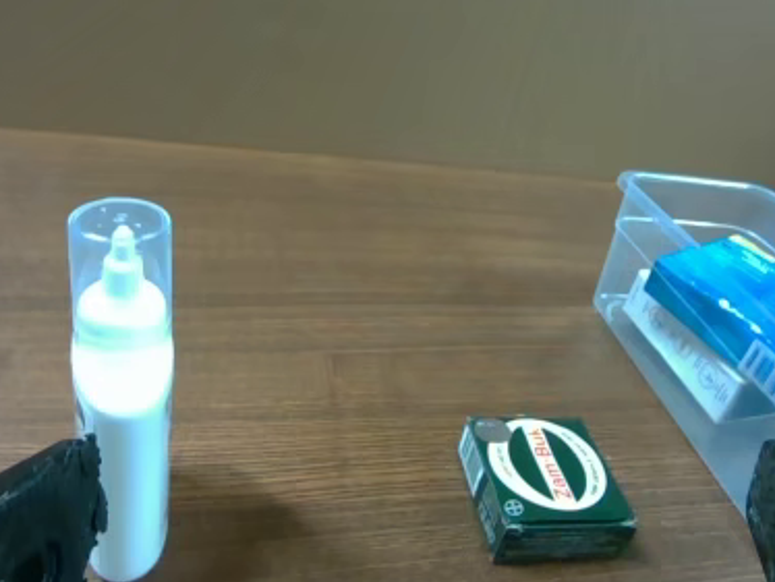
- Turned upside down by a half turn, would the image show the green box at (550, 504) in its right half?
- no
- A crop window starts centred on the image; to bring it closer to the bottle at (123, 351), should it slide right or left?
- left
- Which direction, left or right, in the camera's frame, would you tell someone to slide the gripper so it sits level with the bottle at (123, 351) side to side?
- left
